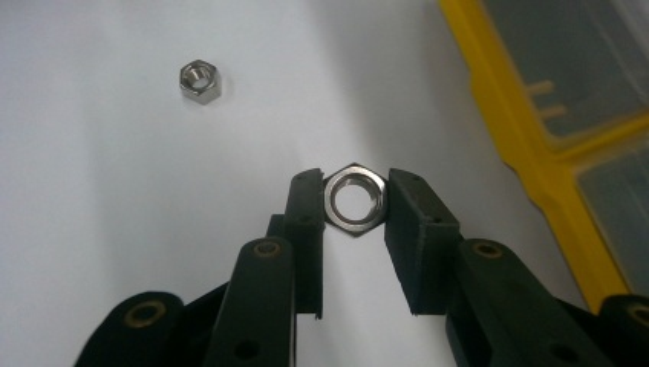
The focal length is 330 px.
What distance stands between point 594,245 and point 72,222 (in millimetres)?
261

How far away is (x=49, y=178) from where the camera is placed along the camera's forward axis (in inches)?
7.02

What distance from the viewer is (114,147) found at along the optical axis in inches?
7.27

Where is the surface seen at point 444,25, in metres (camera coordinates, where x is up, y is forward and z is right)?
(0.104, 0.217, 0.079)

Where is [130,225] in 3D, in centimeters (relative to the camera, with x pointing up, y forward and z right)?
(-2.2, 17.4, -10.1)

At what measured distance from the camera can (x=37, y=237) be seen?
17.0 centimetres

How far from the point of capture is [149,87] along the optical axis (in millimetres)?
195

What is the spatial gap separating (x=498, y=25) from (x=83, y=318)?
264 millimetres

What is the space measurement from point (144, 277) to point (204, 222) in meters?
0.039

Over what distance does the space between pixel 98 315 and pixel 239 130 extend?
11.7cm

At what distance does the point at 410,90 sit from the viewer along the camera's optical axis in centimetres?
20.3

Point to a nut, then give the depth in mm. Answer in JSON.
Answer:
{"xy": [352, 199], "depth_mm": 183}

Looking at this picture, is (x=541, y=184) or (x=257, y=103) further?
(x=257, y=103)

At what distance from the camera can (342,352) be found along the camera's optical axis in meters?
0.163

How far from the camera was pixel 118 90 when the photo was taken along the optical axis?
0.635 feet

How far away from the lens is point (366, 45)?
0.690 ft

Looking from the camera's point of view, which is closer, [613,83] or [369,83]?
[613,83]

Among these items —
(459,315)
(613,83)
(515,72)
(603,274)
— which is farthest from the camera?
(515,72)
